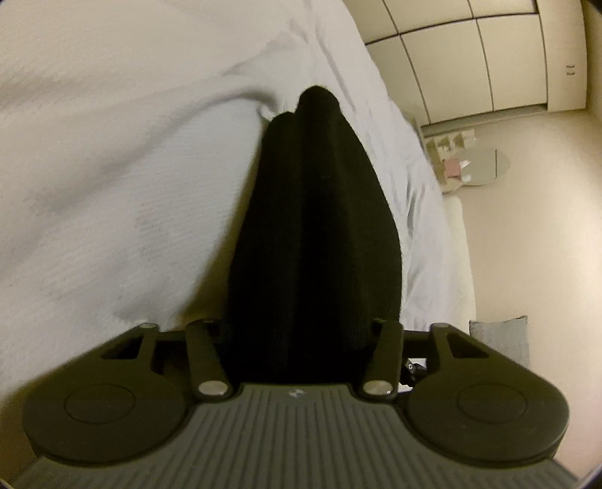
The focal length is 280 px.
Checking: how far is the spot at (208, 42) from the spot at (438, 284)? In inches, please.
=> 32.9 in
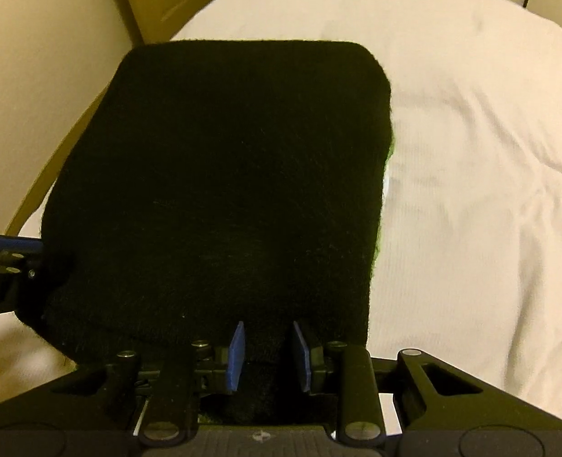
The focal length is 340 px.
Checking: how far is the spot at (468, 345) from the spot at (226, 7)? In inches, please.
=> 27.4 in
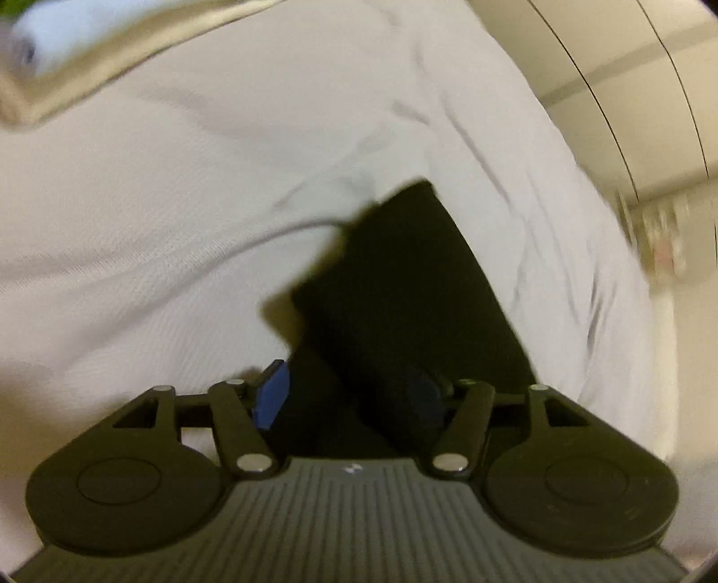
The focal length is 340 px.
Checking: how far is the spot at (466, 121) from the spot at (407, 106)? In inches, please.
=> 5.3 in
